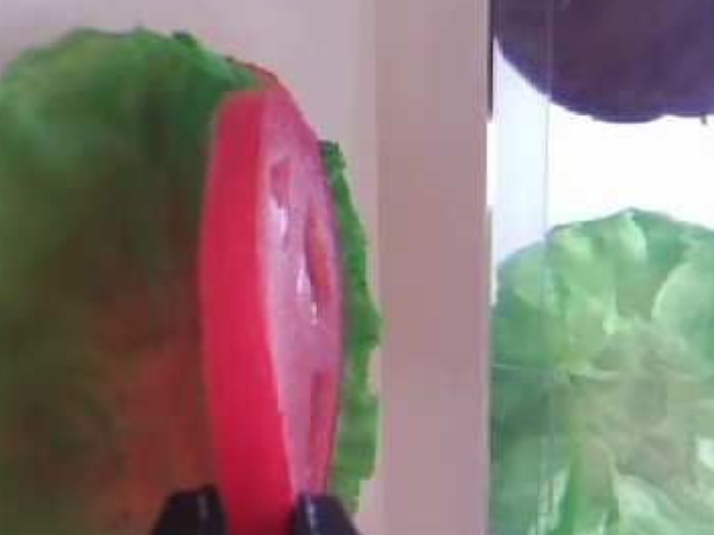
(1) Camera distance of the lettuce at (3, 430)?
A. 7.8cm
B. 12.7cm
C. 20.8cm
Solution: B
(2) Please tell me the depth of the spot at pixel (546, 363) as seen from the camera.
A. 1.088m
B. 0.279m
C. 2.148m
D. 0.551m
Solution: B
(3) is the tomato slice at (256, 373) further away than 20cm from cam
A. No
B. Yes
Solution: A
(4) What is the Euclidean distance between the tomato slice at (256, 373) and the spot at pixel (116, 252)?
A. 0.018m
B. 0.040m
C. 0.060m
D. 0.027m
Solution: B
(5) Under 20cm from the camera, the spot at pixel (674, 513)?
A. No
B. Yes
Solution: A
